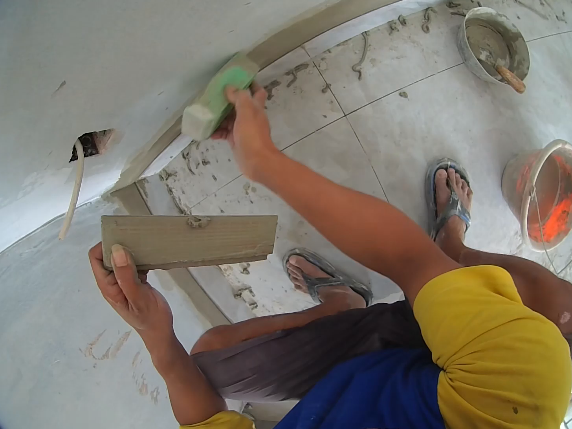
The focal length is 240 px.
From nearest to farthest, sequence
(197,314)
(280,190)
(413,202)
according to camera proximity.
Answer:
(280,190), (413,202), (197,314)

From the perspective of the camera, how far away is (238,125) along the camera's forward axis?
0.879 ft

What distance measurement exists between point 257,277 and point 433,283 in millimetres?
561

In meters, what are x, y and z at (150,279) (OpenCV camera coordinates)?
(-0.338, 0.161, 0.518)

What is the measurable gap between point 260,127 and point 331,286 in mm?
428

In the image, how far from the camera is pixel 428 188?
1.542 ft

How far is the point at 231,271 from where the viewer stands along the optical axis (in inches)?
28.56

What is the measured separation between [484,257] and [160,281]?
0.69 meters

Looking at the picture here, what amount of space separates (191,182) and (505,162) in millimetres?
842

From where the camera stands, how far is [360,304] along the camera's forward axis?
1.883 feet

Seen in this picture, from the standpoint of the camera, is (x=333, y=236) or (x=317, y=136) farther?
(x=317, y=136)

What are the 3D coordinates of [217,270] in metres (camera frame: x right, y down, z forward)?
(-0.216, 0.177, 0.727)

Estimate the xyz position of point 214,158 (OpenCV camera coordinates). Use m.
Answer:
(-0.185, -0.142, 0.595)

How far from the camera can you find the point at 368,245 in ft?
0.93

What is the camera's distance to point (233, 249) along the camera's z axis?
26.7cm

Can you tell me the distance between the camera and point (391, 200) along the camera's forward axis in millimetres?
519

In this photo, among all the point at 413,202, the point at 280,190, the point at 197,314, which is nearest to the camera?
the point at 280,190

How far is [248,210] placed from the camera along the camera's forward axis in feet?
2.04

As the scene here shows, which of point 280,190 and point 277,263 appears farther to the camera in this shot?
point 277,263

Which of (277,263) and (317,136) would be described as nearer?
(317,136)

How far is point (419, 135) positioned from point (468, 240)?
321mm

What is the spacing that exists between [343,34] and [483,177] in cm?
46.0

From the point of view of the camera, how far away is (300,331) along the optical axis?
14.73 inches
